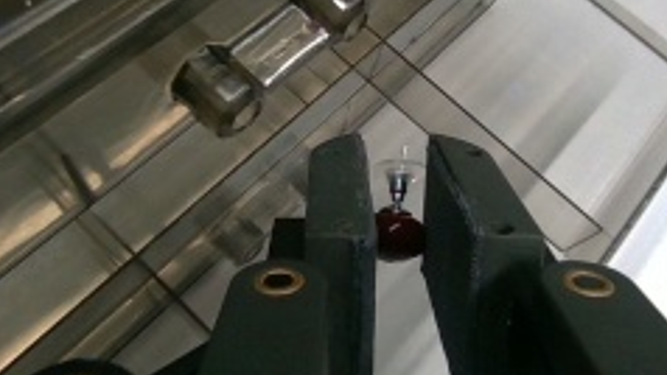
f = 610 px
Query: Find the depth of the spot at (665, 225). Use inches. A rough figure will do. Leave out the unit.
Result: 8
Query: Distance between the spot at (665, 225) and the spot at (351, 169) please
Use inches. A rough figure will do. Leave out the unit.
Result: 6
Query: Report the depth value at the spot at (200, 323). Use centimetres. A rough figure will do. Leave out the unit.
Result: 16
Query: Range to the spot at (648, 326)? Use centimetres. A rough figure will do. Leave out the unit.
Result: 6
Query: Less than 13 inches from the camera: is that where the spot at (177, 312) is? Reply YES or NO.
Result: YES.
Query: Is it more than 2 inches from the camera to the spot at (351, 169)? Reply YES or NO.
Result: YES.
